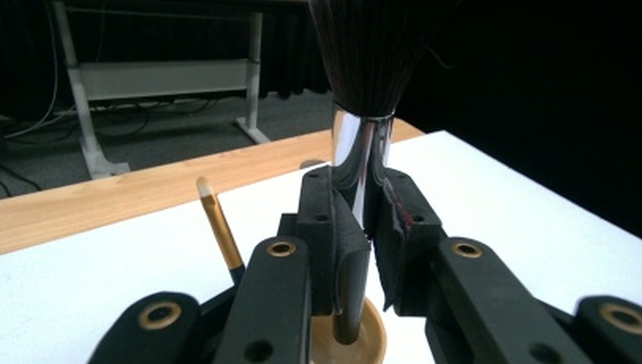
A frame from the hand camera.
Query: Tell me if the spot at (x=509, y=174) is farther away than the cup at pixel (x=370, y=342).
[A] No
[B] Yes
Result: B
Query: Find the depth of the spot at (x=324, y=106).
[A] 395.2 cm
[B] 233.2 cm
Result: B
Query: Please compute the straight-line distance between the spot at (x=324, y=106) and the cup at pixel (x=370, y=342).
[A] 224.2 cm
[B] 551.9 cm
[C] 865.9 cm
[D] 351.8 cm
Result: A
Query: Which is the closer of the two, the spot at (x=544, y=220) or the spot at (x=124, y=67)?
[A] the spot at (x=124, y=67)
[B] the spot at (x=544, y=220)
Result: B
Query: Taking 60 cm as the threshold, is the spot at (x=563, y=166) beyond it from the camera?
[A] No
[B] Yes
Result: B
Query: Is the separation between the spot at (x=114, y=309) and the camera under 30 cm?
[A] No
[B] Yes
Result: B
